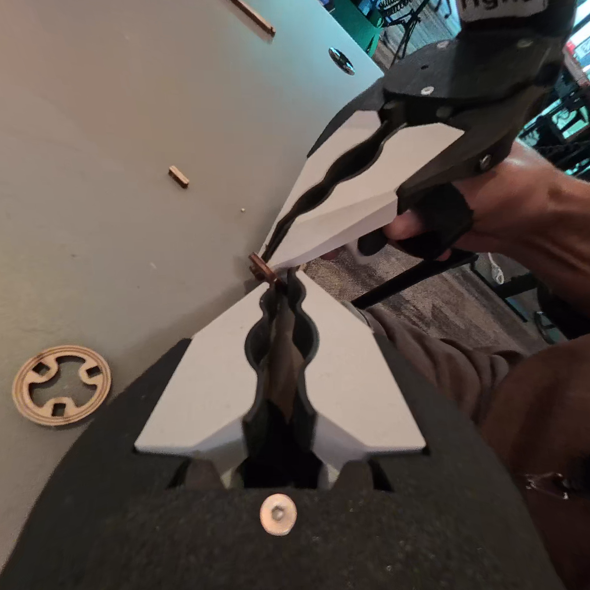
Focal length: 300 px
**Check which of the spot at (28, 411) and the spot at (569, 546) is farther from the camera.**
The spot at (569, 546).

**At what distance from the camera does the spot at (469, 248) appear?**
0.236 m.

**Tell me the distance from the viewpoint to the spot at (565, 24).**
0.147 m.

**What's the depth of the spot at (547, 245) in this frame?**
0.221 m.

**Which is nearer in depth, the spot at (110, 80) or the spot at (513, 432)?**
The spot at (110, 80).

**What's the distance between the spot at (565, 24) and the spot at (110, 80)?**
0.218 m.

